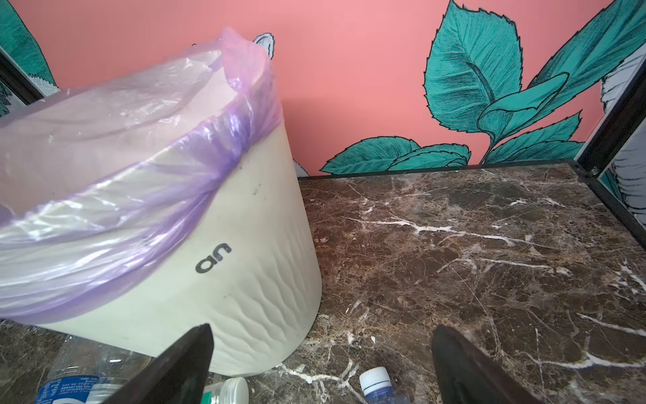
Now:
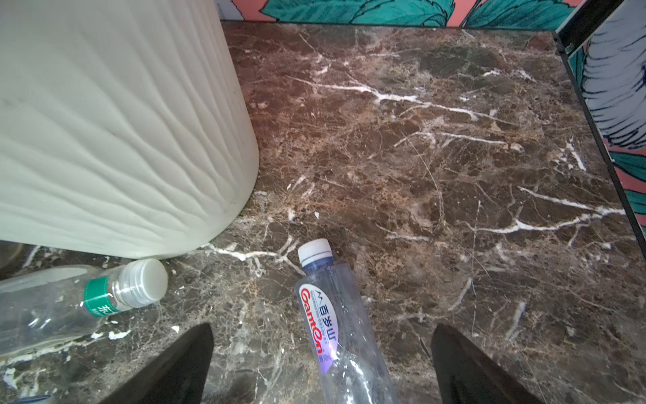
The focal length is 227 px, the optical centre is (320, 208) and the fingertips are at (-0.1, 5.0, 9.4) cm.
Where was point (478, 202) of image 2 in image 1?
[535, 330]
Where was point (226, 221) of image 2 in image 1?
[297, 343]
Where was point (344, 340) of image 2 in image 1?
out of view
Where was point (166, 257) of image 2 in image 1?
[248, 375]
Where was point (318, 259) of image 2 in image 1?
[379, 389]
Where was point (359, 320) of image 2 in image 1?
out of view
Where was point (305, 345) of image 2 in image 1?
out of view
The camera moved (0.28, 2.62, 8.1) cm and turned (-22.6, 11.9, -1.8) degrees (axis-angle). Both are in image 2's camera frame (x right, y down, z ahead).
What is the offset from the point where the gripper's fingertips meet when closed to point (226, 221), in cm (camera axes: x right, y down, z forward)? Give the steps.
Match in image 1: (297, 343)
Lens distortion: small
With the camera's turn undone = (297, 343) rotated by (22.6, -11.9, 1.8) degrees = (251, 242)
Disparity in x = 251 - 226 = 25 px
Pixels from centre = 251 - 320 = -69 px
Depth = (focal length · move right - pixels from centre · move ahead) / disparity = (227 · 0.28 - (-69) · 8.1) / 25 = (63.56 - (-558.9)) / 25 = 622.46 / 25 = 24.9 cm
Right of the camera ≈ -10.3 cm
Down from the camera ≈ 1.2 cm
From the fingertips = (right, down, depth) - fingertips = (-10.3, 1.2, 24.9) - (-0.1, 5.0, 9.4) = (-10.2, -3.8, 15.5) cm
Between the fingers? no
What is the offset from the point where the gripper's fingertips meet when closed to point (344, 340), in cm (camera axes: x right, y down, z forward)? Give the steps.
Match in image 1: out of view, so can't triangulate
Depth ≈ 17.4 cm
Right of the camera ≈ 1.9 cm
Down from the camera ≈ 9.5 cm
From the fingertips = (right, down, depth) - fingertips = (1.9, 9.5, 17.4) - (-0.1, 5.0, 9.4) = (2.0, 4.5, 8.0) cm
Between the fingers? no
